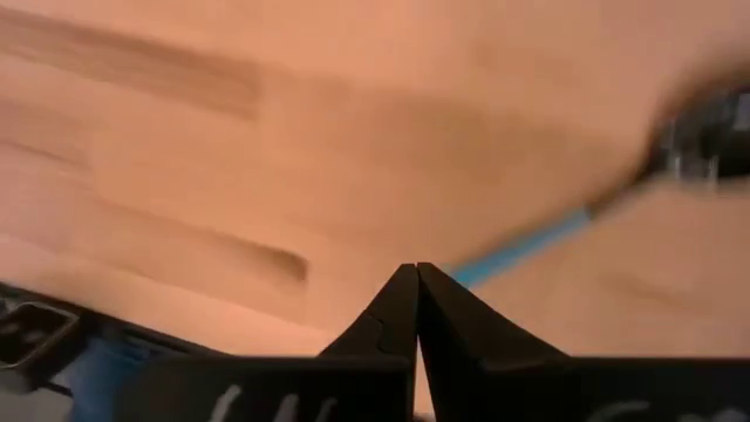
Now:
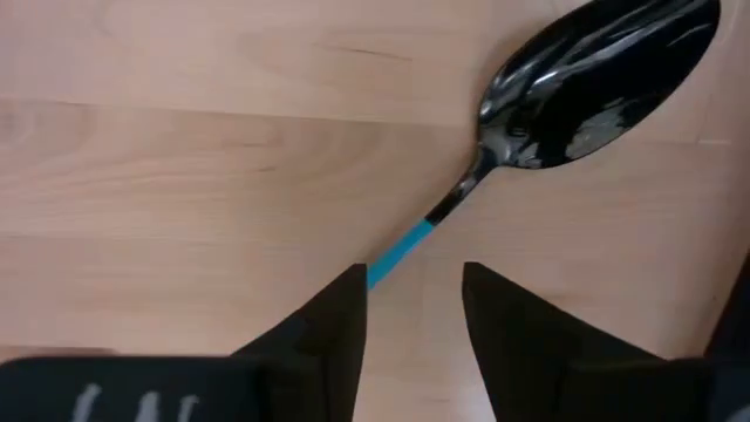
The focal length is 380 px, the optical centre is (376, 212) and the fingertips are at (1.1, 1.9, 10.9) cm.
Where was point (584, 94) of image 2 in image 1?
out of view
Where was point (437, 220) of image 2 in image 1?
[592, 216]
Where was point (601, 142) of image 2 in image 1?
out of view
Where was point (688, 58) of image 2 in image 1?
out of view
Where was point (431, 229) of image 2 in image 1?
[587, 225]
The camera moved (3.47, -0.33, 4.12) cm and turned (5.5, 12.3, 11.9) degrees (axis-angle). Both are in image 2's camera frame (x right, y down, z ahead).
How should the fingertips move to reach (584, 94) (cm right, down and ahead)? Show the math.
In image 1: out of view, so can't triangulate
Depth by eye ≈ 10.4 cm
Right of the camera = (x − centre x) × depth ÷ focal length = (584 − 376) × 10.4 ÷ 380 = 5.7 cm
Down from the camera = (y − centre y) × depth ÷ focal length = (94 − 212) × 10.4 ÷ 380 = -3.2 cm
From the fingertips = (right, down, depth) − fingertips = (5.7, -3.2, 10.4) − (1.1, 1.9, 10.9) = (4.6, -5.1, -0.5) cm
Between the fingers? no
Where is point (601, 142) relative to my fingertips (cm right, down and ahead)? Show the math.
In image 1: out of view, so can't triangulate
Depth by eye ≈ 11.4 cm
Right of the camera = (x − centre x) × depth ÷ focal length = (601 − 376) × 11.4 ÷ 380 = 6.8 cm
Down from the camera = (y − centre y) × depth ÷ focal length = (142 − 212) × 11.4 ÷ 380 = -2.1 cm
From the fingertips = (right, down, depth) − fingertips = (6.8, -2.1, 11.4) − (1.1, 1.9, 10.9) = (5.7, -4.0, 0.5) cm
Between the fingers? no
